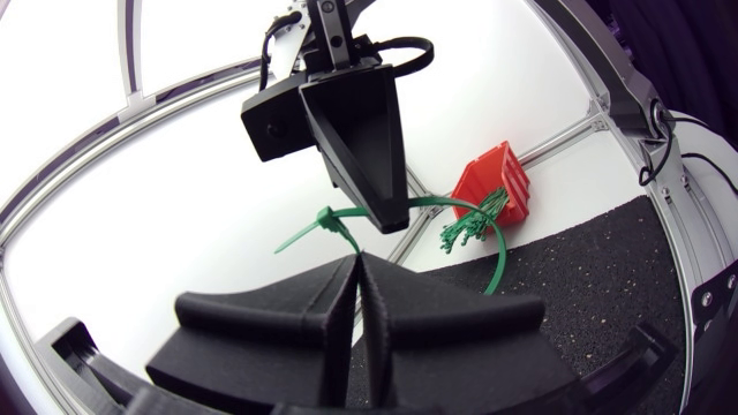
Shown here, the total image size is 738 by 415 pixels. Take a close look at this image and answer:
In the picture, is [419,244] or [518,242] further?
[419,244]

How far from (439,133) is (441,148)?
0.178 ft

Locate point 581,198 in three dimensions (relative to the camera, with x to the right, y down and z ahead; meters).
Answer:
(0.425, 0.021, 0.362)

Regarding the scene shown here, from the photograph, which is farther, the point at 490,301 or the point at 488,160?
the point at 488,160

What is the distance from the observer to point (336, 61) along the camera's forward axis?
126mm

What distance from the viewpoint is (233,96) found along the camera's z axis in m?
0.73

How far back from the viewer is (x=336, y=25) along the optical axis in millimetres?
114

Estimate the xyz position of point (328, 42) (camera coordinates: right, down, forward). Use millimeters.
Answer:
(-16, -76, 121)

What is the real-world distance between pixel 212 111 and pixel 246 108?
65.2 centimetres

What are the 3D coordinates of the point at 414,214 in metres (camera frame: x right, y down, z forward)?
(0.208, 0.100, 0.946)

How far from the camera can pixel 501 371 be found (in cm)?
2.7

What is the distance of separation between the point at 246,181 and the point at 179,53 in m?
0.40

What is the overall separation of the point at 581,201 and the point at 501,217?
0.585ft

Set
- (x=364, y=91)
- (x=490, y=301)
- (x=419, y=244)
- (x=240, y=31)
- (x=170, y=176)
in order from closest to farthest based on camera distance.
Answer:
(x=490, y=301) < (x=364, y=91) < (x=170, y=176) < (x=240, y=31) < (x=419, y=244)

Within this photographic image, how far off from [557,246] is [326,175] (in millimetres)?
653

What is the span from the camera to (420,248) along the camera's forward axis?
77.3 centimetres

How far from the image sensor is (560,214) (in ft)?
1.27

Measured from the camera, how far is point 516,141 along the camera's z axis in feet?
2.20

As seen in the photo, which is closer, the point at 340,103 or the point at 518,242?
the point at 340,103

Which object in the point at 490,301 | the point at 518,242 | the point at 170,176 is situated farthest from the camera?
the point at 170,176

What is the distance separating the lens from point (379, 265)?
90 mm

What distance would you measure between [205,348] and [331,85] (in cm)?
11.8

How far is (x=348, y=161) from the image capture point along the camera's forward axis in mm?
102
